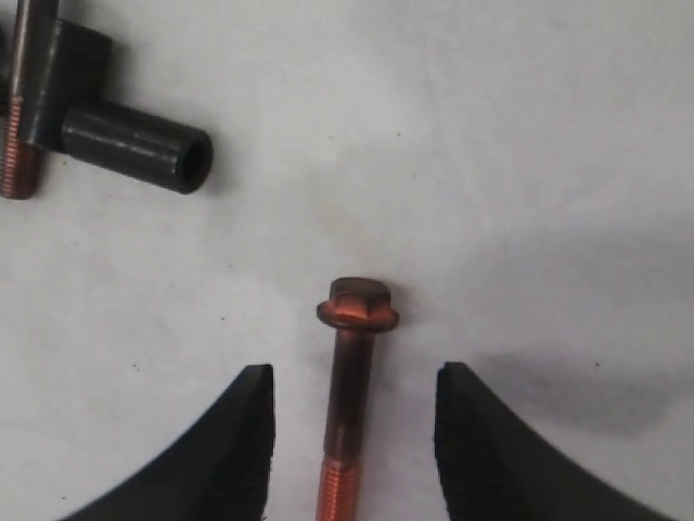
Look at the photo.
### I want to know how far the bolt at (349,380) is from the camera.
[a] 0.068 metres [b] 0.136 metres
b

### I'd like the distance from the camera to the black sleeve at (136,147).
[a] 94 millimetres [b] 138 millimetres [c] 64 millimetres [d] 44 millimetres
b

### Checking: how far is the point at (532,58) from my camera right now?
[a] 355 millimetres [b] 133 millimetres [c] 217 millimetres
b

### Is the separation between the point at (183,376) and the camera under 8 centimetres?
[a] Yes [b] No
b

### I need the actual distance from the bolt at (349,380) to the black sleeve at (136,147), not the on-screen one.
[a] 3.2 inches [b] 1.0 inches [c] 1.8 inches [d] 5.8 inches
a

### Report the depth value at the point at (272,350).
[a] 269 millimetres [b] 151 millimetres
b

